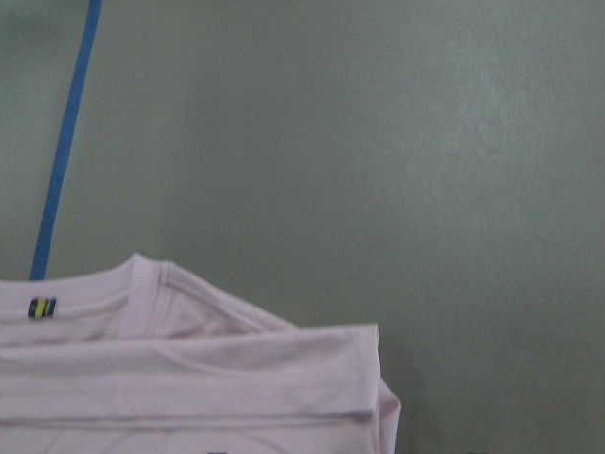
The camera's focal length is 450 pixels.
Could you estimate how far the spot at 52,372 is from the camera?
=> 26 centimeters or so.
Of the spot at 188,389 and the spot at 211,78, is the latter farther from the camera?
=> yes
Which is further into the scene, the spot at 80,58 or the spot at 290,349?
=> It would be the spot at 80,58.
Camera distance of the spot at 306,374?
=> 23 centimeters or so.
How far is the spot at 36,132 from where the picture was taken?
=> The spot at 36,132 sits about 31 centimeters away.
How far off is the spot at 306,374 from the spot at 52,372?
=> Looks like 15 centimeters.
